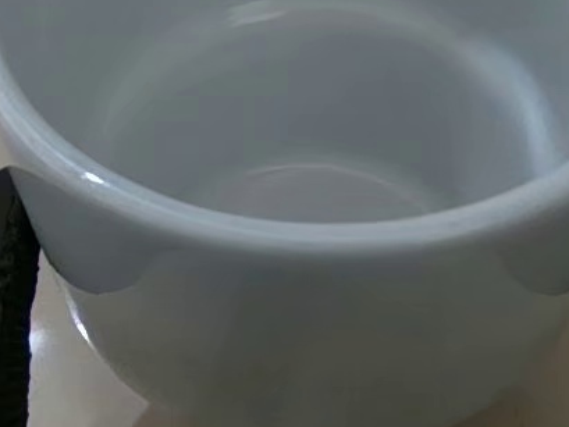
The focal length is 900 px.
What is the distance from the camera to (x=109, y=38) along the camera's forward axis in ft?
0.393

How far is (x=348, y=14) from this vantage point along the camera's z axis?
133mm

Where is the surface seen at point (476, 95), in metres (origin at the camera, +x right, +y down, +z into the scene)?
(0.027, -0.017, 0.130)

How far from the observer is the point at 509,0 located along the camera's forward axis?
12.2 centimetres

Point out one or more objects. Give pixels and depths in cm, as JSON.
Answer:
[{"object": "cup", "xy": [326, 159], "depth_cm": 14.0}]

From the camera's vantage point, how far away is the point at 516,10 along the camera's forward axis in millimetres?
122

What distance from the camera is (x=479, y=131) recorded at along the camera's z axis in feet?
0.426

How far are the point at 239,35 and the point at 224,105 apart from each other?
10 mm

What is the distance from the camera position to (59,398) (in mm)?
138

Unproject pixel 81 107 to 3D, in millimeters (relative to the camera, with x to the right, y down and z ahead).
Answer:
(-26, -14, 117)

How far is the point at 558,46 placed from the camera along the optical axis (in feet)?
0.384

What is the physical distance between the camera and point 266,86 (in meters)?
0.135
